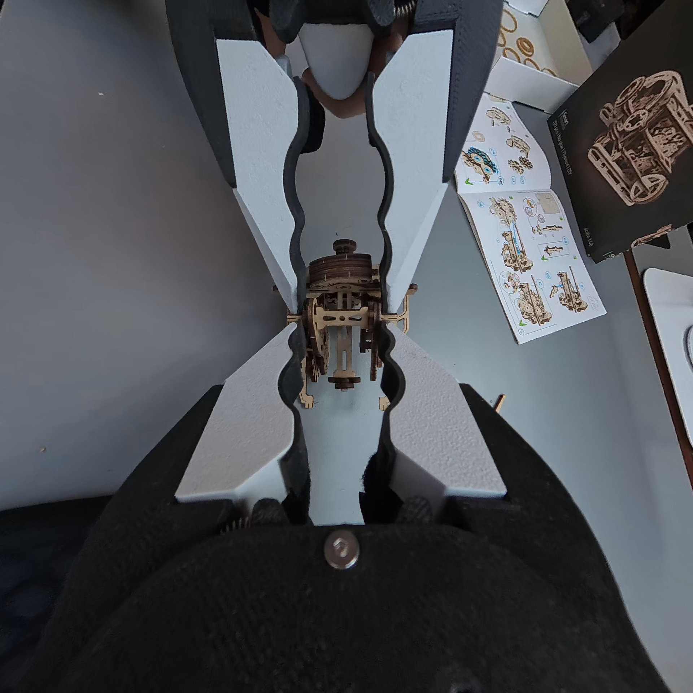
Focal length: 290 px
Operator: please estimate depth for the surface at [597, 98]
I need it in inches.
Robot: 12.3
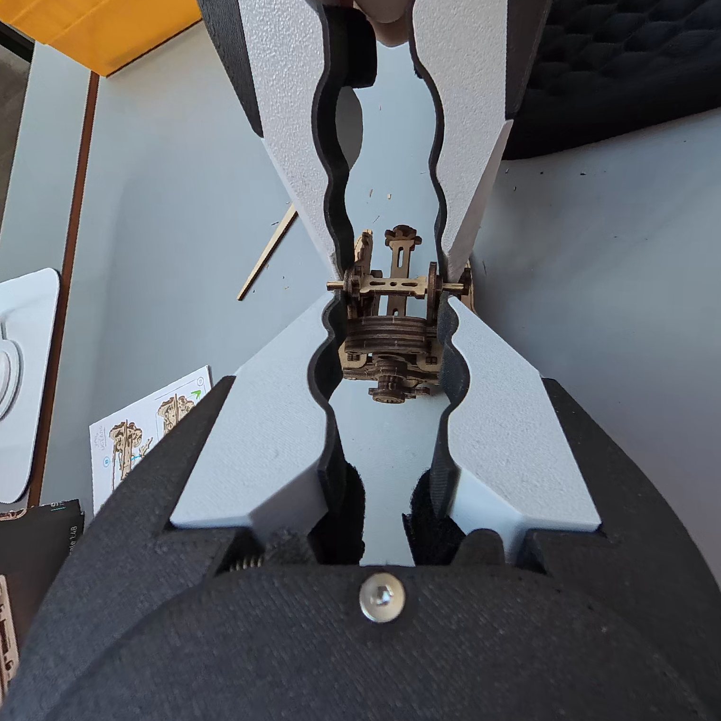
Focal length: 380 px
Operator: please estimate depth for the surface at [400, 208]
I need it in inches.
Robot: 8.6
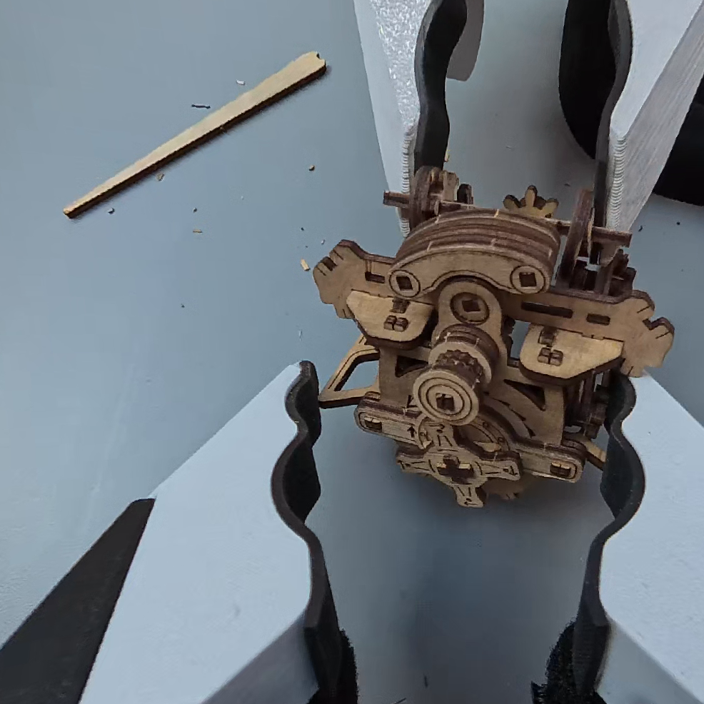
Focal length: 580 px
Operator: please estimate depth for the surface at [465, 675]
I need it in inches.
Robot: 5.8
